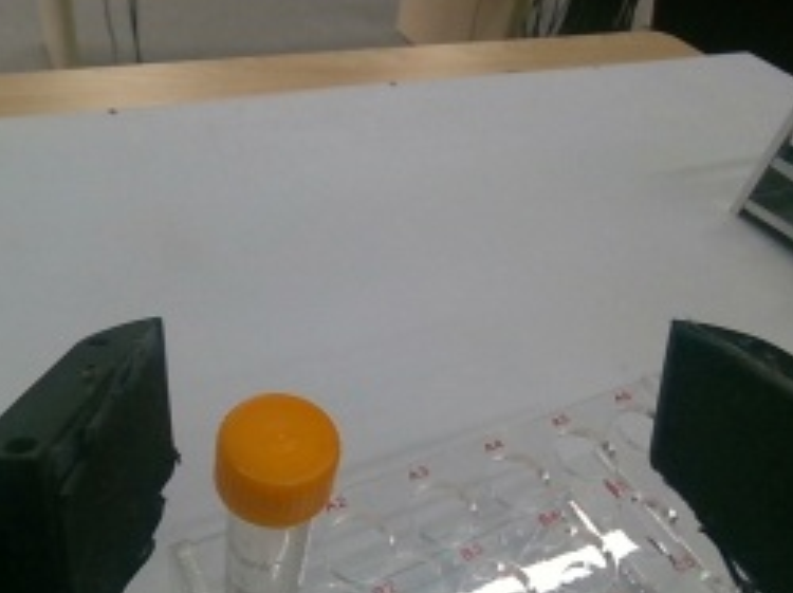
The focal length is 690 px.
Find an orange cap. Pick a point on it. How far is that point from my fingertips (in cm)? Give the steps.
Where the fingertips would meet: at (403, 364), depth ~ 11.2 cm
Orange cap: at (280, 448), depth ~ 11.3 cm
Ahead = object depth - fingertip depth = 11.3 - 11.2 = 0.1 cm
Right of the fingertips ~ -2.0 cm
Down from the fingertips ~ 1.4 cm
Straight-line distance = sqrt(ahead**2 + right**2 + down**2) = sqrt(0.1**2 + (-2.0)**2 + 1.4**2) = 2.4 cm
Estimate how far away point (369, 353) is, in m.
0.306
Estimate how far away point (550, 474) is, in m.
0.185
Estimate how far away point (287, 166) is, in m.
0.404
